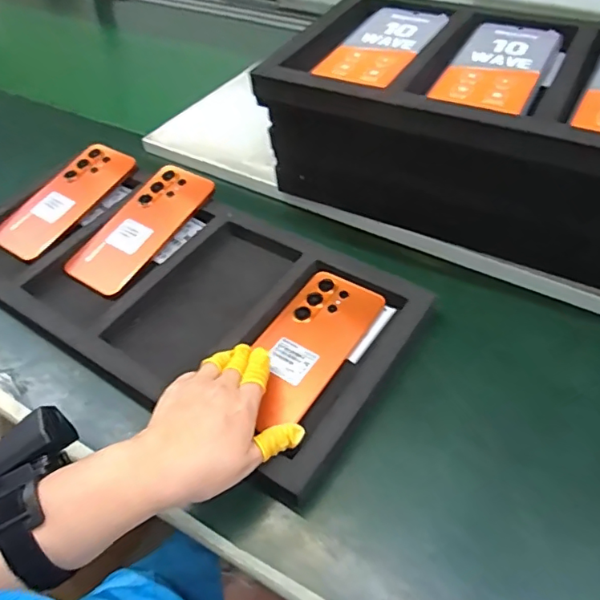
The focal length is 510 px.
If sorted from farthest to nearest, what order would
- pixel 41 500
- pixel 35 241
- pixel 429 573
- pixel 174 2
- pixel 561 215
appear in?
pixel 174 2 > pixel 35 241 > pixel 561 215 > pixel 429 573 > pixel 41 500

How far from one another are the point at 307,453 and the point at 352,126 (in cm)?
27.0

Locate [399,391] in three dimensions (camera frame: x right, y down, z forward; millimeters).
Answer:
(86, 79, 435)

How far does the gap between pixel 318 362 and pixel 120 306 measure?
7.77 inches

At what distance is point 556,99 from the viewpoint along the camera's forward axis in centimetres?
37.7

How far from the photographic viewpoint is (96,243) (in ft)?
1.827

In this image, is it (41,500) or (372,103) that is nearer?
(41,500)

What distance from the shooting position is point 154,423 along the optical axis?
344 mm

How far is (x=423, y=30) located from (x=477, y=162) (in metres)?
0.188

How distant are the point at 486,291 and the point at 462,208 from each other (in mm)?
86

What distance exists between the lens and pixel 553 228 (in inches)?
16.50

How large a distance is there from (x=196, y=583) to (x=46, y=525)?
0.302 meters

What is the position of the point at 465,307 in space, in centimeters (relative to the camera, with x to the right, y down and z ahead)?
(15.6, 0.7, 47.4)

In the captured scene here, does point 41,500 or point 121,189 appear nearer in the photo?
point 41,500

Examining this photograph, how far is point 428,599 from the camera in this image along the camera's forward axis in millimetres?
344

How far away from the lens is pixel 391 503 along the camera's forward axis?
0.391 metres

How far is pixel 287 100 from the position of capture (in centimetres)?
44.2

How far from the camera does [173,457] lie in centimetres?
32.6

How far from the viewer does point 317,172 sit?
1.710 feet

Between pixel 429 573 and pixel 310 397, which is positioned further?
pixel 310 397

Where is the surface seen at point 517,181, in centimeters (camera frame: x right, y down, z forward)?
(16.8, -9.1, 39.2)

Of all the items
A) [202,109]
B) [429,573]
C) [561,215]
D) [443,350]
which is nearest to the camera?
[429,573]

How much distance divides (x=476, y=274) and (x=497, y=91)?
167 mm
